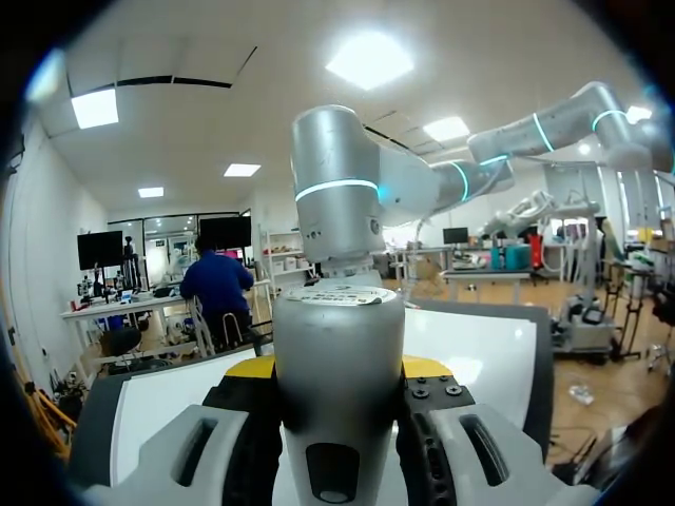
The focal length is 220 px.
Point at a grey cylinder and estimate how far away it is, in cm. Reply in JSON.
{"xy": [333, 157], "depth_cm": 21.8}
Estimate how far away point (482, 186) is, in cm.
32.2
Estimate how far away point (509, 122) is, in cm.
212.0
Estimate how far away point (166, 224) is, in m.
4.381
